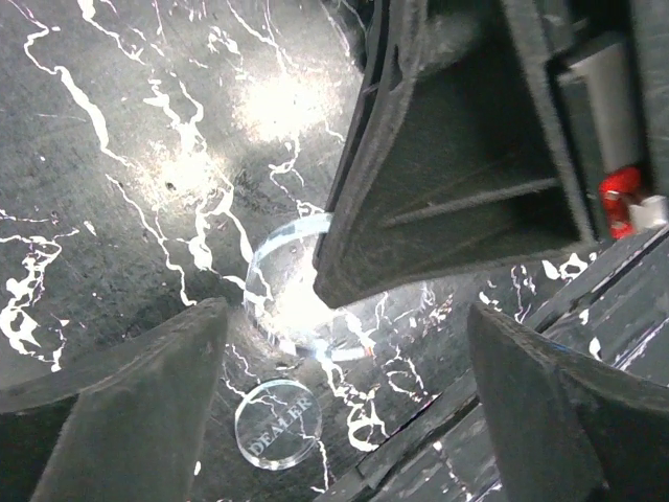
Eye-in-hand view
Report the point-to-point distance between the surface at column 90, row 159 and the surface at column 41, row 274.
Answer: 71 mm.
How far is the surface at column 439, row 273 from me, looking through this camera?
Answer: 132 mm.
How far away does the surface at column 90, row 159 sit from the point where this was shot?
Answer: 265 mm.
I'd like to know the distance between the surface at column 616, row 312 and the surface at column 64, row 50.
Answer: 458 mm.
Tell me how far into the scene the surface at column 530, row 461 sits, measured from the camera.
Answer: 95 mm.
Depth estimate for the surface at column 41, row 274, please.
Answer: 260 mm.
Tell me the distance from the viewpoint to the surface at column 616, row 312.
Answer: 392 mm.
